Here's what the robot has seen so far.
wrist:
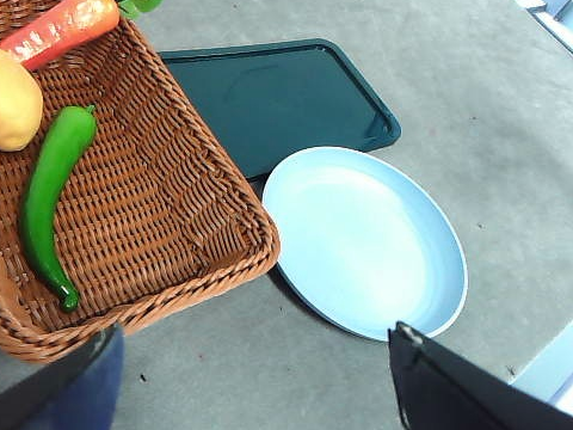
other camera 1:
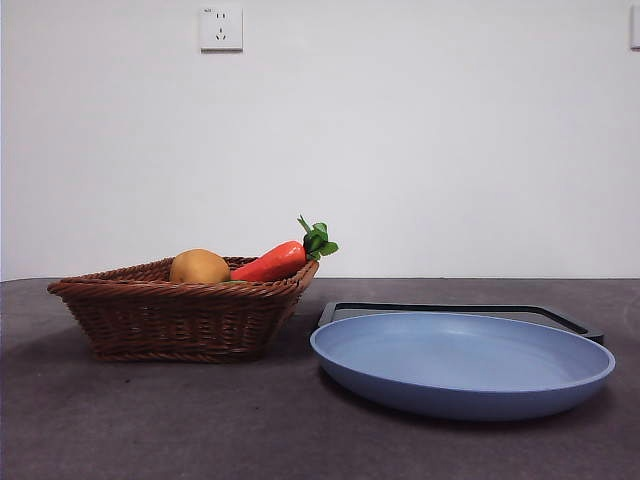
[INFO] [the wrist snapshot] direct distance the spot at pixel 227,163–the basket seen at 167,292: 12.1 cm.
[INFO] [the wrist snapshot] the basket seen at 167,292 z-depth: 32.6 cm.
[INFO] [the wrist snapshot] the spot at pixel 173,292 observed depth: 32.7 cm.
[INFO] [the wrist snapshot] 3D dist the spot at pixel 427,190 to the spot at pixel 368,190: 8.6 cm.
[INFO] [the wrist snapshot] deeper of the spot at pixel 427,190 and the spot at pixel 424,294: The spot at pixel 427,190.
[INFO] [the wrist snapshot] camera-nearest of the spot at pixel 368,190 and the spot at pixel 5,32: The spot at pixel 5,32.
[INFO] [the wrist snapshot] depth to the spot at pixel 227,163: 40.6 cm.
